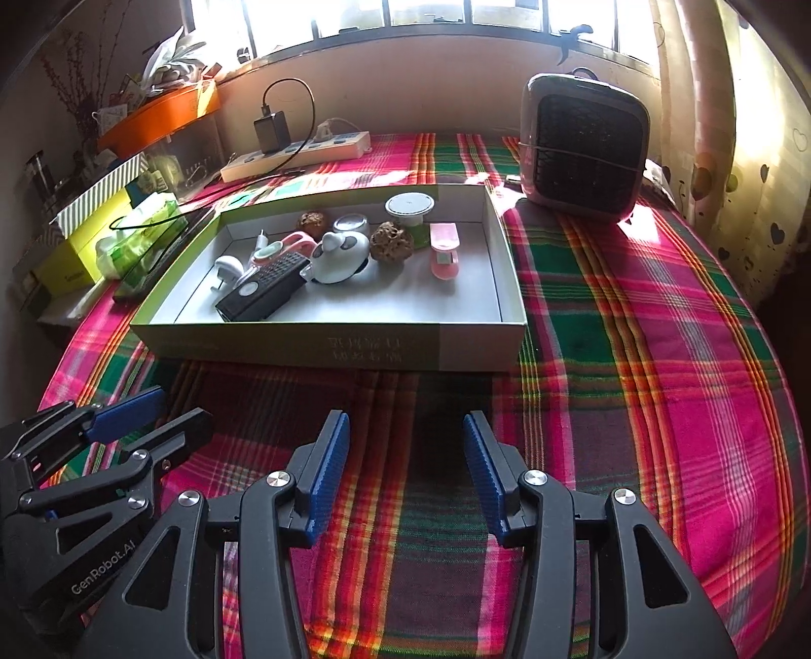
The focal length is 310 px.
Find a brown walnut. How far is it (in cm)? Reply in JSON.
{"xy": [390, 243], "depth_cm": 19.1}
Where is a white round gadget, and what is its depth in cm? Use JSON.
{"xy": [339, 256], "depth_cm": 19.4}
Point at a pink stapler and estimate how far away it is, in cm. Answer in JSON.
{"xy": [443, 253], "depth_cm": 17.9}
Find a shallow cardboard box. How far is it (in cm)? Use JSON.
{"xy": [304, 350], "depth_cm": 14.7}
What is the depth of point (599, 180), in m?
0.200
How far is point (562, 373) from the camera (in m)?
0.146
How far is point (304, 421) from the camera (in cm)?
14.4
